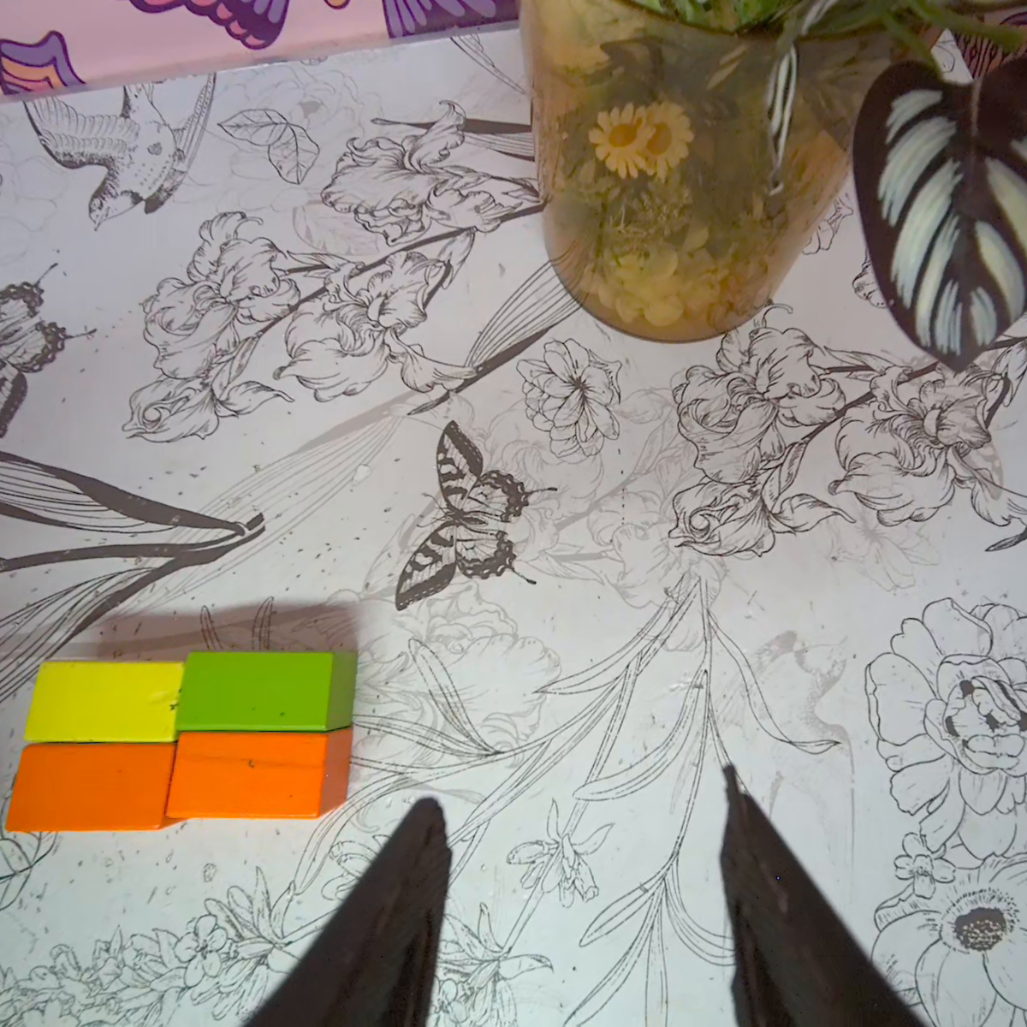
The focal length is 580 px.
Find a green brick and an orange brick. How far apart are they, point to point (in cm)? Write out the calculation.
Green brick: at (240, 690), depth ≈ 23.8 cm
Orange brick: at (97, 786), depth ≈ 22.8 cm
Gap across the image ≈ 6.0 cm
Depth gap = 23.8 − 22.8 = 1.0 cm
Straight-line distance = √(gap across the image² + depth gap²) = √(6.0² + 1.0²) = 6.1 cm
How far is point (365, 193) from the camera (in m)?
0.339
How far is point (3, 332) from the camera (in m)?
0.310
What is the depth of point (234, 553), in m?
0.282
